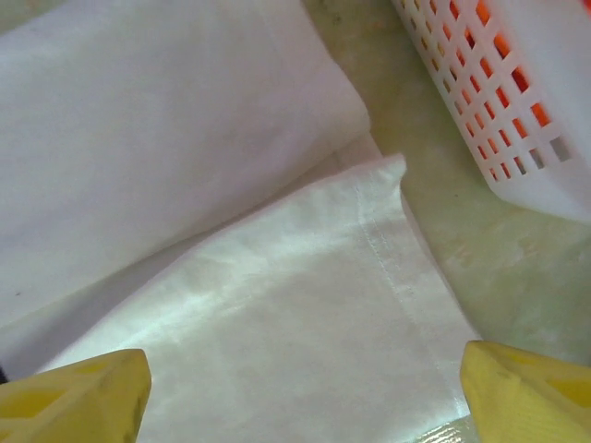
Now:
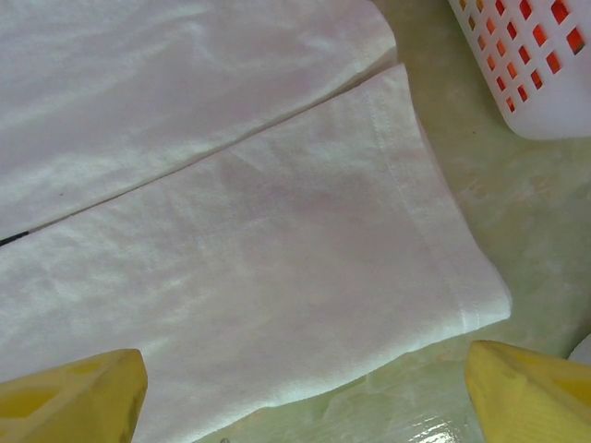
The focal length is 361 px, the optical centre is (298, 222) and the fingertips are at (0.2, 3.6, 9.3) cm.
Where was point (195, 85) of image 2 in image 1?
[154, 163]
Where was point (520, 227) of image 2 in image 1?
[511, 295]
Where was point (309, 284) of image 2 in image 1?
[293, 375]
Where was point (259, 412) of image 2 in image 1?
out of view
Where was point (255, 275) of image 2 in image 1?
[234, 368]
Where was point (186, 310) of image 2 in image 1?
[163, 410]
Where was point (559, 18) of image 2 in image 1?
[540, 122]
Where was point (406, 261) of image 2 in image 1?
[394, 345]
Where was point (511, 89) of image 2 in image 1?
[493, 161]
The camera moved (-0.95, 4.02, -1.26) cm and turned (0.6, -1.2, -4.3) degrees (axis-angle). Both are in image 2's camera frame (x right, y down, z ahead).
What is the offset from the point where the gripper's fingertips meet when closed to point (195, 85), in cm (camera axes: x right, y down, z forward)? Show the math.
Match in image 1: (154, 163)
Lens distortion: small
With the camera's turn undone = (154, 163) rotated by (-0.6, 1.2, 4.3) degrees = (168, 157)
Disparity in y = 157 - 85 = 72 px
Pixels from centre = 157 - 222 = -65 px
Depth = (focal length * move down - pixels from centre * move ahead) / disparity = (361 * 4.02 - (-65) * (-1.26)) / 72 = (1451.22 - 81.9) / 72 = 1369.32 / 72 = 19.0 cm
Right of the camera = (x - centre x) * depth / focal length = (195 - 298) * 19.0 / 361 = -5.4 cm
Down from the camera = (y - centre y) * depth / focal length = (85 - 222) * 19.0 / 361 = -7.2 cm
From the fingertips = (right, down, depth) - fingertips = (-5.4, -7.2, 19.0) - (0.2, 3.6, 9.3) = (-5.6, -10.8, 9.7) cm
Between the fingers? no
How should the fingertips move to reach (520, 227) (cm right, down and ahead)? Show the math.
Match in image 1: (511, 295)
Lens distortion: small
With the camera's turn undone = (511, 295) rotated by (-0.6, 1.2, 4.3) degrees = (516, 316)
Disparity in y = 316 - 227 = 89 px
Pixels from centre = 316 - 222 = 94 px
Depth = (focal length * move down - pixels from centre * move ahead) / disparity = (361 * 4.02 - 94 * (-1.26)) / 89 = (1451.22 - (-118.44)) / 89 = 1569.66 / 89 = 17.6 cm
Right of the camera ≈ 11.0 cm
Down from the camera ≈ 0.3 cm
From the fingertips = (right, down, depth) - fingertips = (11.0, 0.3, 17.6) - (0.2, 3.6, 9.3) = (10.8, -3.3, 8.3) cm
Between the fingers? no
